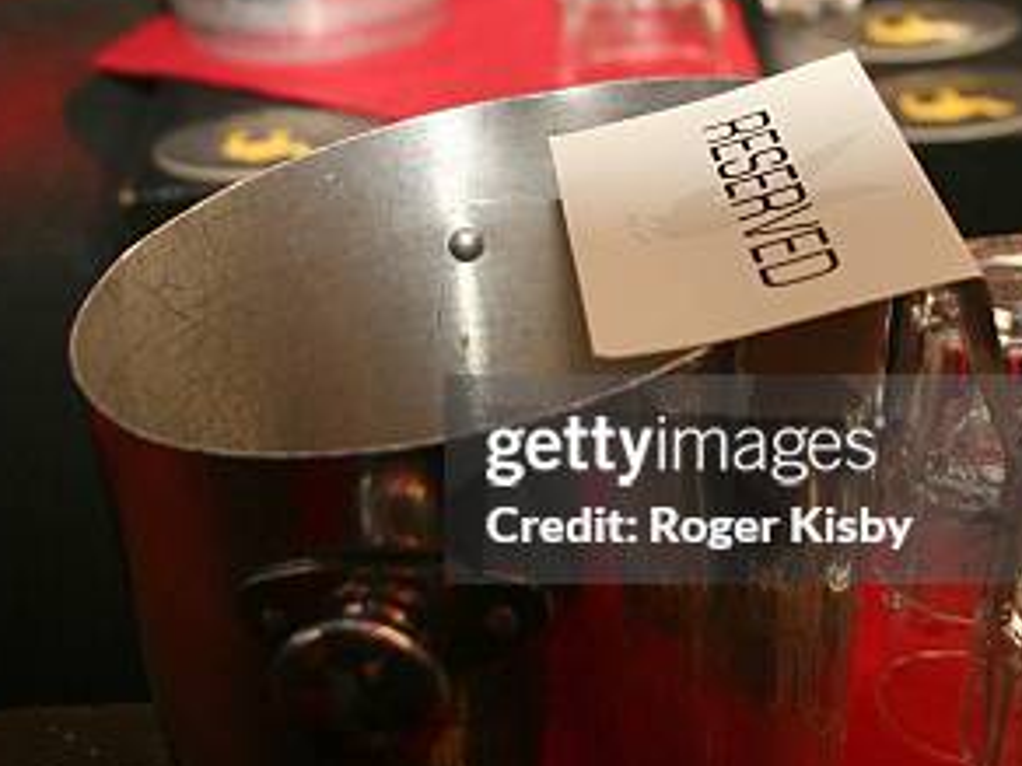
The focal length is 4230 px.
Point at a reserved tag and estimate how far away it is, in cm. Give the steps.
Position in the image: (750, 215)
Edges: (572, 243), (929, 187)
Size in pixels = sqrt((929 - 572)**2 + (243 - 187)**2) = 361 px
Actual size ~ 8.0 cm
Depth = focal length * actual size / size in pixels = 4230 * 8.0 / 361 = 93.7 cm
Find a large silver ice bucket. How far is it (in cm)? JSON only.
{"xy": [453, 722], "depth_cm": 86.3}
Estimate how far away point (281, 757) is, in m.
0.876
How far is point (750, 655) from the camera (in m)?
0.904
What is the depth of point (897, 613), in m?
1.106
